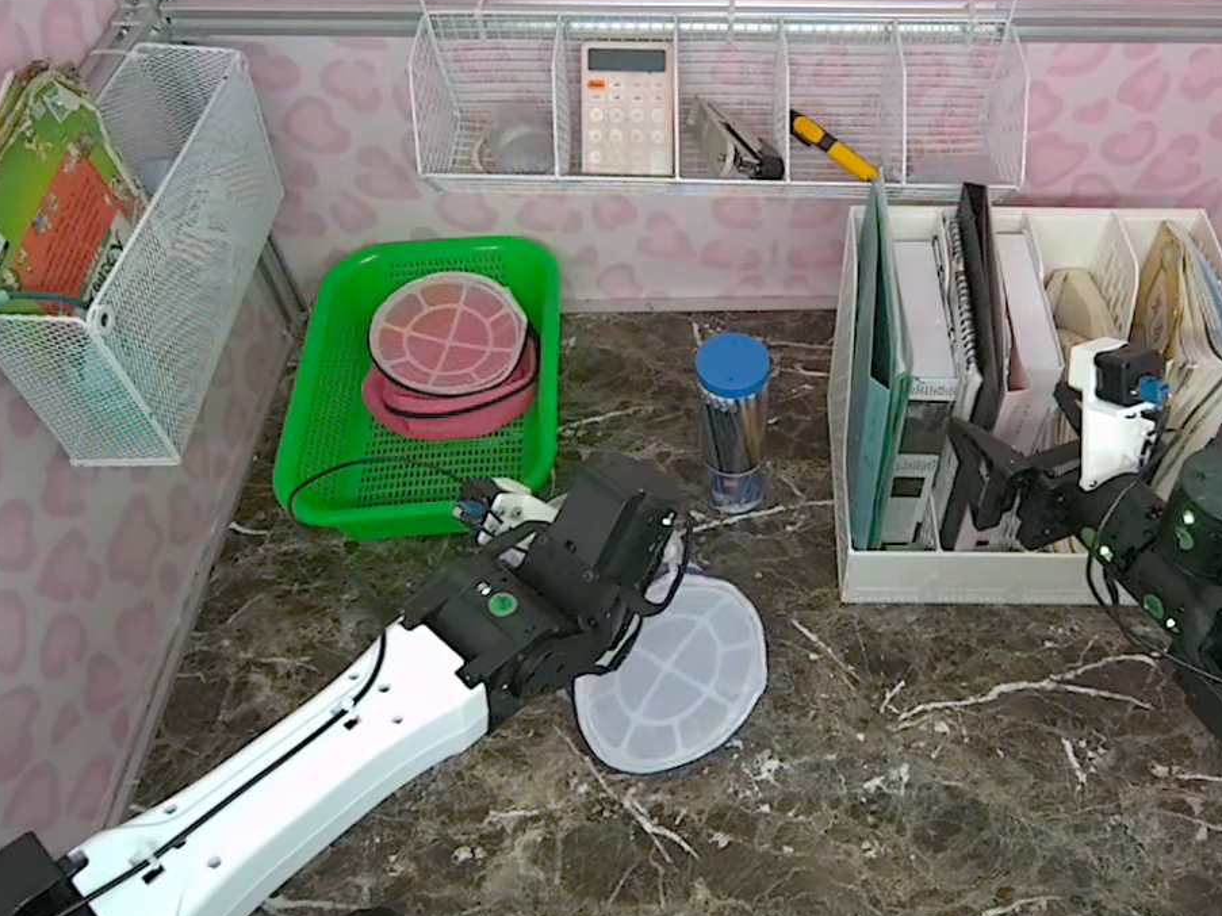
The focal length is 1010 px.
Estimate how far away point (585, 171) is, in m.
0.975
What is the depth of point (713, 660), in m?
0.857
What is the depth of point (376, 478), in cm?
107.2
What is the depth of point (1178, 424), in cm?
87.0
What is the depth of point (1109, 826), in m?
0.846
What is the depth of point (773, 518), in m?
1.044
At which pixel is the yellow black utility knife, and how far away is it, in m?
(800, 126), 1.006 m
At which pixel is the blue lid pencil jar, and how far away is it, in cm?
(731, 371), 90.2 cm
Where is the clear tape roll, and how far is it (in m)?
(524, 146), 0.951 m
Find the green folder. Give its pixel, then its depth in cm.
(880, 387), 74.8 cm
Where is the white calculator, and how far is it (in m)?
(627, 92), 0.961 m
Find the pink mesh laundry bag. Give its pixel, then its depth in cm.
(452, 353), 114.4 cm
